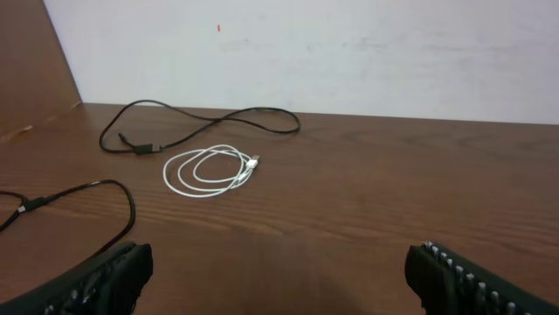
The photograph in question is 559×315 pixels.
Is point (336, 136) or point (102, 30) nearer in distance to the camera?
point (336, 136)

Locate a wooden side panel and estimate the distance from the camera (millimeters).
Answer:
(36, 60), 546 millimeters

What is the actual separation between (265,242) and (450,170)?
0.309 metres

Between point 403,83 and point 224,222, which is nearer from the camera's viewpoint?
point 224,222

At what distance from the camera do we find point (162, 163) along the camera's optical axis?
440mm

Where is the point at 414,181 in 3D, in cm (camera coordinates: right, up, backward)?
(18.9, -3.4, -40.4)

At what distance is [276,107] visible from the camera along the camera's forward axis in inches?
24.10

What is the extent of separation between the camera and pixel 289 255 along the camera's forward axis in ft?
0.961

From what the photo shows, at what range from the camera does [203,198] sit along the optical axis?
37.0cm

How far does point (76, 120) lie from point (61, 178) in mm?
227

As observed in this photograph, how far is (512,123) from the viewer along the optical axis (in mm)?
573

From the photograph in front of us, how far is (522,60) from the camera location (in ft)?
1.690

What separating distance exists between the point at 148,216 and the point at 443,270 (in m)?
0.337

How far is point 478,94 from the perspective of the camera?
1.814 ft

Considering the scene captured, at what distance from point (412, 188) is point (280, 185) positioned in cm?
18.2

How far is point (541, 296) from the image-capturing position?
256 mm

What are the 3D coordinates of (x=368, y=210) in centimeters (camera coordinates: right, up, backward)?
(10.7, -6.5, -35.3)
